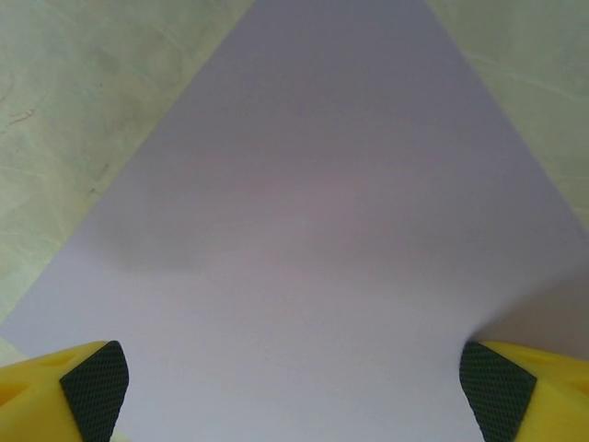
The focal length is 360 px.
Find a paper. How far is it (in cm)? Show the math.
Position in the image: (323, 231)
Edges: (158, 127), (457, 362)
Apparent size = √((457 - 158)² + (362 - 127)²) = 380 px
True size ≈ 9.4 cm
Distance = focal length · true size / apparent size = 360 · 9.4 / 380 = 8.9 cm
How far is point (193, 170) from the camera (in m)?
0.09
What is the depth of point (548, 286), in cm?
7.6
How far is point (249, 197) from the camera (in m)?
0.09
